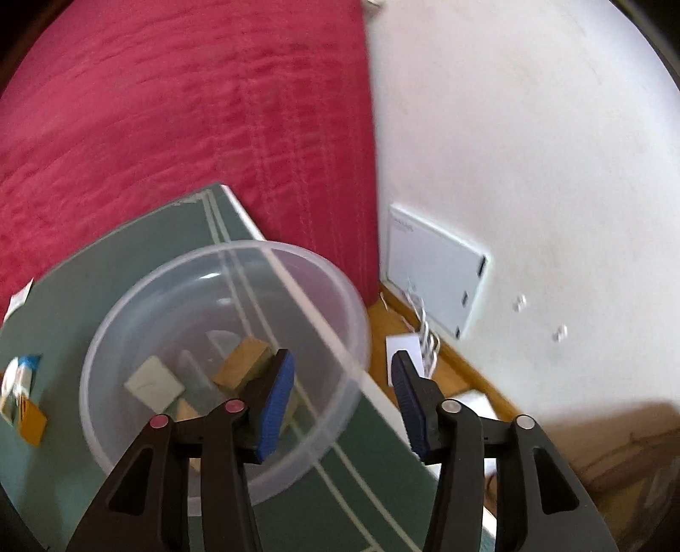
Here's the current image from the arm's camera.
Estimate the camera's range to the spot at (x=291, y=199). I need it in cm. Approximately 72.0 centimetres.
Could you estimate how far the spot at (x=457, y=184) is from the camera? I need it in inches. Approximately 23.5 inches.
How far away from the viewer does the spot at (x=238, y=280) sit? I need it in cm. Approximately 24.1 centimetres.
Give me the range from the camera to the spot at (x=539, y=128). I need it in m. Approximately 0.331 metres.
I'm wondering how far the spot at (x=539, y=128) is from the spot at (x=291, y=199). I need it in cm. Approximately 66.5 centimetres.
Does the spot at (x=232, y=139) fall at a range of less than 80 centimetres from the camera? Yes.
